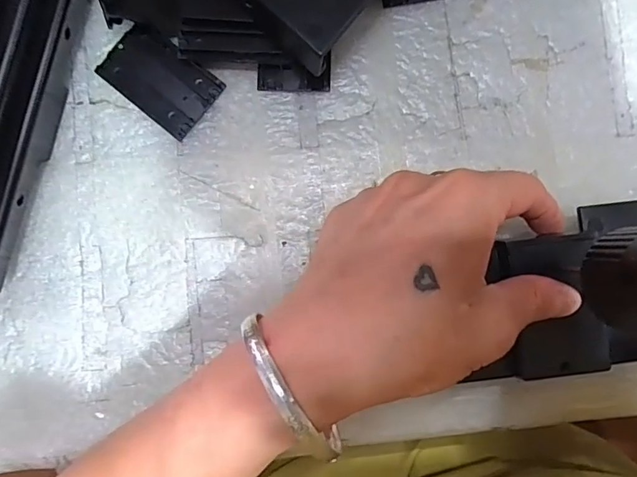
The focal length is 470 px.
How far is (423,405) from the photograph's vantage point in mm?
224

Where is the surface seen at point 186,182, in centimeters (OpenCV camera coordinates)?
(-6.4, -2.8, 22.7)

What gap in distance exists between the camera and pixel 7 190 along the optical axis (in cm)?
20.1

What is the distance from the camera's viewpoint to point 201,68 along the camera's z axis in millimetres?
226

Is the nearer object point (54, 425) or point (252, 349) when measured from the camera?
point (252, 349)

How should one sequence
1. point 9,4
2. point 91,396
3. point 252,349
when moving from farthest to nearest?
point 91,396
point 9,4
point 252,349

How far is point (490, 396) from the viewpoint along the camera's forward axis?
0.729ft

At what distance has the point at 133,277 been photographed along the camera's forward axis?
0.744 ft

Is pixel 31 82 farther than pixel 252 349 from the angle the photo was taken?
Yes

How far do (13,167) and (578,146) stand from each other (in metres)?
0.263

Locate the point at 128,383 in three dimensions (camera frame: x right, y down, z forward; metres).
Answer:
(-0.091, 0.069, 0.221)

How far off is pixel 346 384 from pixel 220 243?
4.42 inches

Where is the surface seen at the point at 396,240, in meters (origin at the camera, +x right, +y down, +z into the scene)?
(0.026, 0.001, 0.154)

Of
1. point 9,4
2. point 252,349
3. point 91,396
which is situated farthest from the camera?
point 91,396

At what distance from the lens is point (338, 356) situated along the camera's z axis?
0.140m

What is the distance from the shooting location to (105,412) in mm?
221

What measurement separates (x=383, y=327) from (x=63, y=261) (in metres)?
0.168

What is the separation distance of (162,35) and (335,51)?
0.277 ft

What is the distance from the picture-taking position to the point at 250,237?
0.746 ft

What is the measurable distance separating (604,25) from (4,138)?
11.24 inches

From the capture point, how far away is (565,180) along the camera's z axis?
22.9 cm

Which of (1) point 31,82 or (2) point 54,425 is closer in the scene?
(1) point 31,82

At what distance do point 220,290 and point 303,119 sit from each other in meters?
0.093
